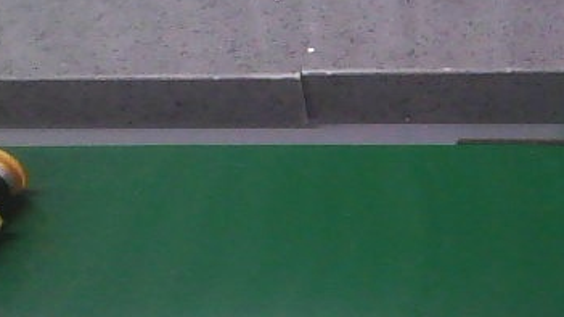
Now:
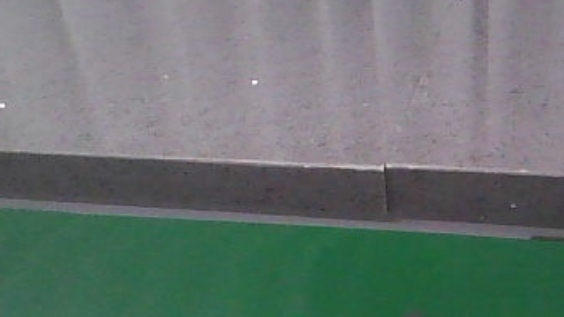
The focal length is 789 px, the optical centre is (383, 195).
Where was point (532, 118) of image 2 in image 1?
[454, 4]
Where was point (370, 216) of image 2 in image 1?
[290, 125]
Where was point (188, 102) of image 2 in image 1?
[81, 6]
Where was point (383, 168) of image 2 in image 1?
[299, 75]
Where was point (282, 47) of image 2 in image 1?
out of view
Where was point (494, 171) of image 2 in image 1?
[415, 71]
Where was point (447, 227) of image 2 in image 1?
[372, 131]
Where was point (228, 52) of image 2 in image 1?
out of view
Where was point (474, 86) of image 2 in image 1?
out of view
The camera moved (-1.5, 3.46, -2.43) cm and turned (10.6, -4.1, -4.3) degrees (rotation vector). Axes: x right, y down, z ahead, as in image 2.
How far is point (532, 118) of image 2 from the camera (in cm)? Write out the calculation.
In image 1: (454, 4)
Lens distortion: small
Corrected for the turn = (454, 4) rotated by (-10.6, 4.1, 4.3) degrees = (517, 160)
Shift in y = 160 − 118 = 42 px
Pixels from centre = 160 − 195 = -35 px
Depth = (focal length × move down − pixels from centre × move ahead) ÷ shift = (789 × 3.46 − (-35) × (-2.43)) ÷ 42 = (2729.94 − 85.05) ÷ 42 = 2644.89 ÷ 42 = 63.0 cm
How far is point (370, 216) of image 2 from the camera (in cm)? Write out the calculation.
In image 1: (290, 125)
Lens distortion: small
Corrected for the turn = (290, 125) rotated by (-10.6, 4.1, 4.3) degrees = (347, 267)
Shift in y = 267 − 216 = 51 px
Pixels from centre = 267 − 195 = 72 px
Depth = (focal length × move down − pixels from centre × move ahead) ÷ shift = (789 × 3.46 − 72 × (-2.43)) ÷ 51 = (2729.94 − (-174.96)) ÷ 51 = 2904.9 ÷ 51 = 57.0 cm
